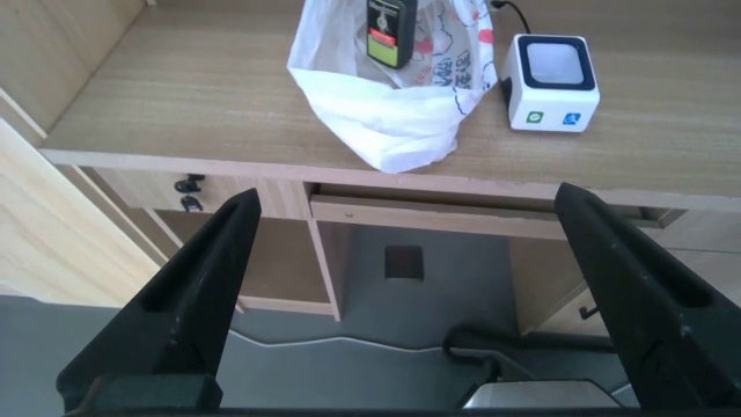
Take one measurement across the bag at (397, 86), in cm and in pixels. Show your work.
Physical size ≈ 21.9 cm
Edge pixels: (299, 86), (491, 86)
Size in the image = 491 - 299 = 192 px
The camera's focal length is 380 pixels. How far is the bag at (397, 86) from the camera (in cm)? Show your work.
Distance = focal length * physical size / size in the image = 380 * 21.9 / 192 = 43.3 cm
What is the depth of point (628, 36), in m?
0.622
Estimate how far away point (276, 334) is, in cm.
106.2
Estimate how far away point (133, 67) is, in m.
0.554
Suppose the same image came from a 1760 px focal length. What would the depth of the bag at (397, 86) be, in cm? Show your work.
Distance = focal length * physical size / size in the image = 1760 * 21.9 / 192 = 200.8 cm
